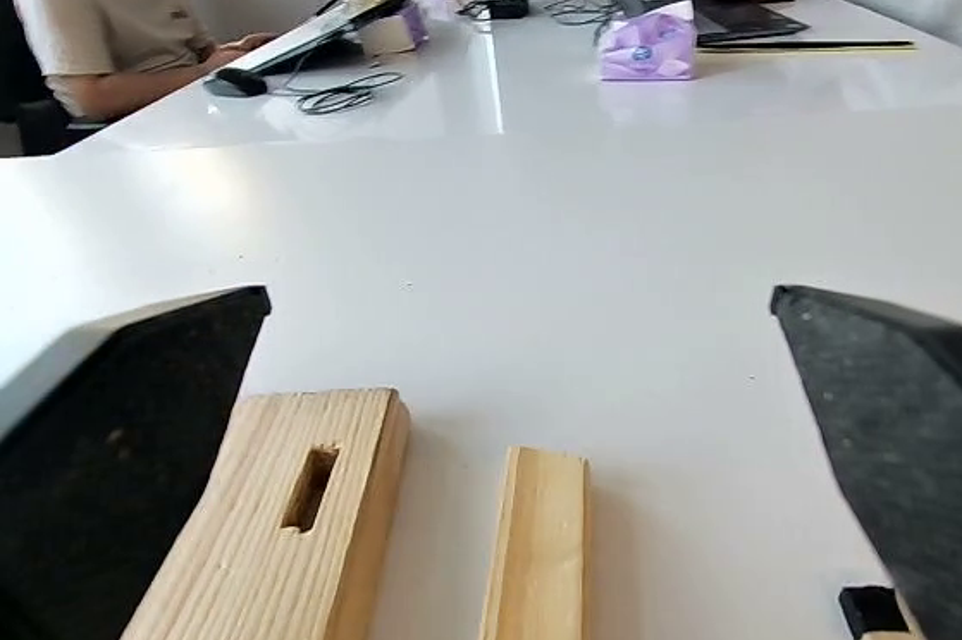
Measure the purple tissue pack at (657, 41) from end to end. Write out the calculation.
True size ≈ 11.8 cm
Edges: (601, 41), (694, 41)
Size in the image = 694 - 601 = 93 px
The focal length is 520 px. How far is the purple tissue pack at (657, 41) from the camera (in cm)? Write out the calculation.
Depth = focal length · true size / size in the image = 520 · 11.8 / 93 = 66.0 cm
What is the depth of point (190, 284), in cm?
38.2
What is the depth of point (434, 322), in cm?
32.5
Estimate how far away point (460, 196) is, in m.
0.456
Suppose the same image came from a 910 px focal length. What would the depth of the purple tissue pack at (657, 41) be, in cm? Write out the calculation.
Depth = focal length · true size / size in the image = 910 · 11.8 / 93 = 115.5 cm
